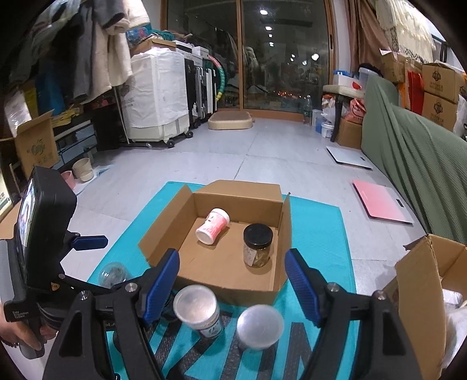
Query: Please work out how wide the pink-and-white cup located at 212,226 is. I need it in millimetres.
Result: 46 millimetres
Query: Can you tell how far the frosted-lidded jars located at 196,306 is from the camera? I need it in millimetres.
Result: 200 millimetres
Query: Determine the length of the pink-and-white cup located at 212,226. I need it in millimetres.
Result: 94 millimetres
Query: Camera-wise, the pink-and-white cup located at 212,226 or the black-lidded jar located at 257,245, which is closer?
Result: the black-lidded jar
Query: I want to know how far the pink board located at 382,201 is from the camera. I need it in millimetres.
Result: 525 millimetres
Query: Could you work out the distance between the frosted-lidded jars located at 196,306 and the pink-and-white cup located at 212,226? I need it in millimetres.
Result: 221 millimetres
